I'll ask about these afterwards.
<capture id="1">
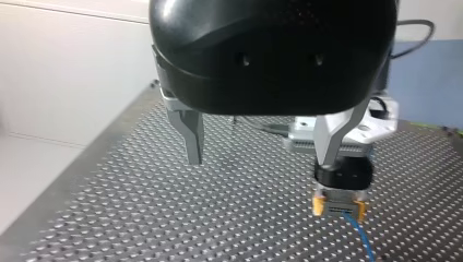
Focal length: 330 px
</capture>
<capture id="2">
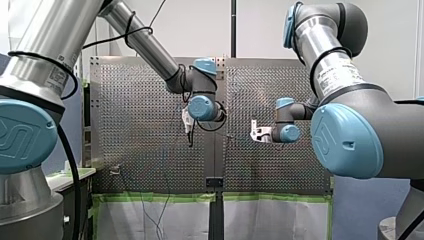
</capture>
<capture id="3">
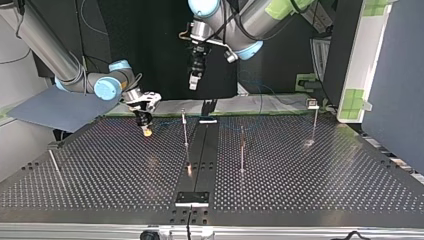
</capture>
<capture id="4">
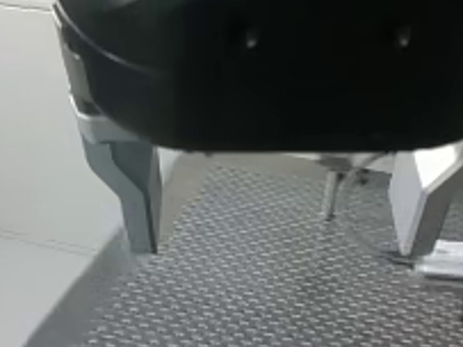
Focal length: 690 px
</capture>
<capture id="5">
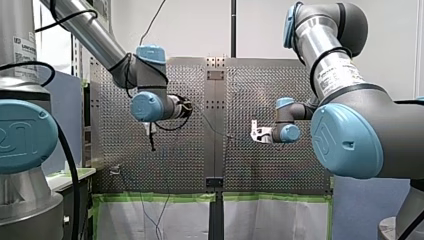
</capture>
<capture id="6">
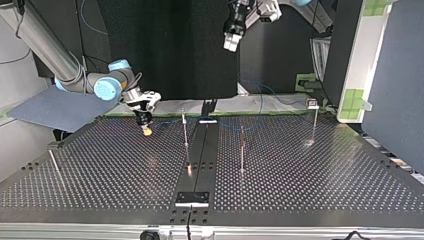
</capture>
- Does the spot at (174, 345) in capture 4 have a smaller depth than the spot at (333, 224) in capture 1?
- No.
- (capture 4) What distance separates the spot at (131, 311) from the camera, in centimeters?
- About 74.8 centimeters.
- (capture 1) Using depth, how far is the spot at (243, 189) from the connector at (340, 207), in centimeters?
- About 19.1 centimeters.
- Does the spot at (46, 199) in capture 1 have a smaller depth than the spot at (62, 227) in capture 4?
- Yes.
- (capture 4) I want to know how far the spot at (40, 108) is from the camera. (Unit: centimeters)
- About 178.6 centimeters.
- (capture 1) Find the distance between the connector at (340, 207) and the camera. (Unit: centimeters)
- About 43.1 centimeters.
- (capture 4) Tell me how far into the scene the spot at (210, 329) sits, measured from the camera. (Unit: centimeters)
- About 73.1 centimeters.
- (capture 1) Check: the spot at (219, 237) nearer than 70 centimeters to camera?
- Yes.
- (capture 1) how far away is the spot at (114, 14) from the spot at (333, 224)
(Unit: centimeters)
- About 122.5 centimeters.
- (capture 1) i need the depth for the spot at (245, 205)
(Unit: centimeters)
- About 54.4 centimeters.
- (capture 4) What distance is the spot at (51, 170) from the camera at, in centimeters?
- About 187.3 centimeters.
